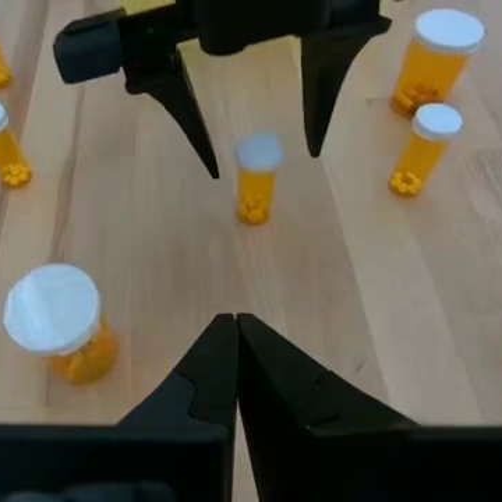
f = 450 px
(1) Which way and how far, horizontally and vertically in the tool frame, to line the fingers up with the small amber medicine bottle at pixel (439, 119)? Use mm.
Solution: 138 millimetres to the right / 36 millimetres up.
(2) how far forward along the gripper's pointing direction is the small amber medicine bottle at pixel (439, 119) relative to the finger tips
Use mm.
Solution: 182 millimetres.
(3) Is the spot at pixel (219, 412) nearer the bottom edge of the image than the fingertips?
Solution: Yes.
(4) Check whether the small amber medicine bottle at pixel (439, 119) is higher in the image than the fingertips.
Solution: Yes.
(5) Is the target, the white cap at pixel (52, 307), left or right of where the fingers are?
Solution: Left.
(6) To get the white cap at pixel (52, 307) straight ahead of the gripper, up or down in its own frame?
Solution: Down.
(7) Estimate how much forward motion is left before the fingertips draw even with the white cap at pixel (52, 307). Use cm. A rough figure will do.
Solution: 9 centimetres.
